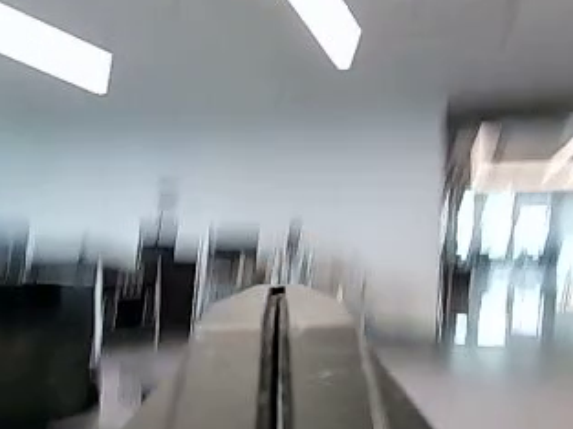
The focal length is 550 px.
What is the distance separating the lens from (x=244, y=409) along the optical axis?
0.065m

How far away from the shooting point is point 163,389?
2.74 inches

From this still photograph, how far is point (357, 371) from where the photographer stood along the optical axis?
2.75 inches

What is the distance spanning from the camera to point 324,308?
0.273 feet

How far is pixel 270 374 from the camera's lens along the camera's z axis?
0.070m
